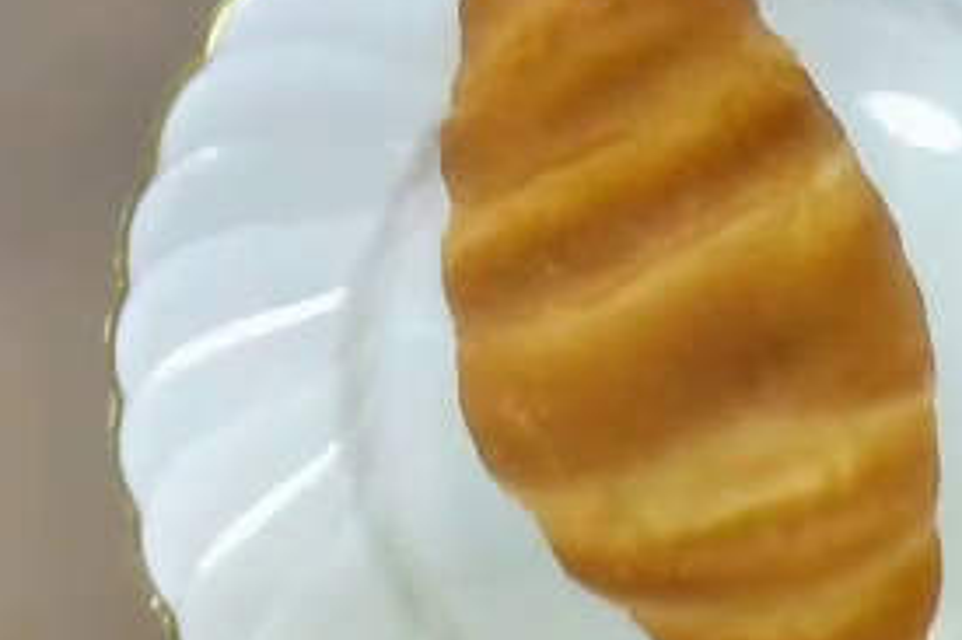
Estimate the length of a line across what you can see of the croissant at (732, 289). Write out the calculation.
True size ≈ 6.7 cm
Opposite edges: (449, 297), (914, 284)
Size in the image = √((914 − 449)² + (297 − 284)²) = 465 px
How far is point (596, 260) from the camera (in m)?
0.169
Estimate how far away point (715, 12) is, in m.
0.172
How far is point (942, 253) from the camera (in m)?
0.206
